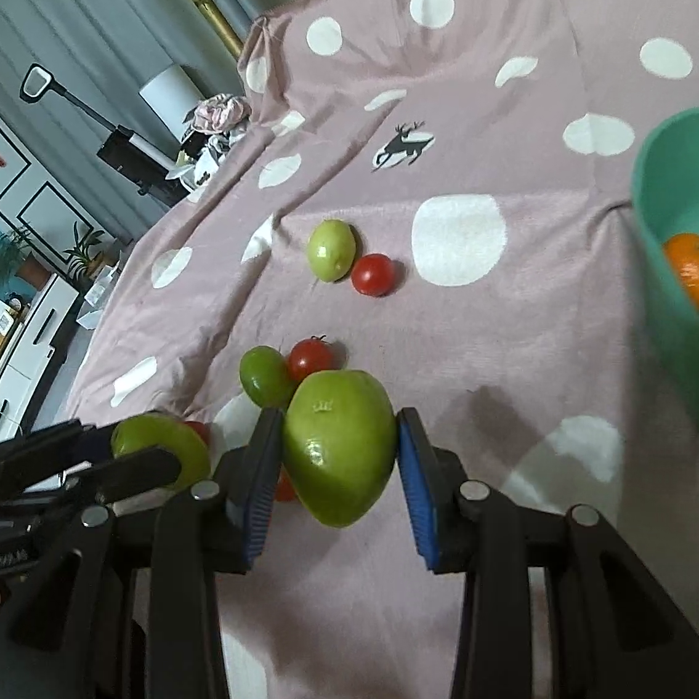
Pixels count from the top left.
Suppose the lens is sharp at the distance of the larger green fruit at [339, 454]. Is the red tomato at [372, 276] blurry from being in front of the focus or behind the focus?
Behind the focus
Suppose scene points in front of the lens get negative z values. Which object's z is the minimum of the two, the larger green fruit at [339, 454] or the red tomato at [372, 276]?
The red tomato
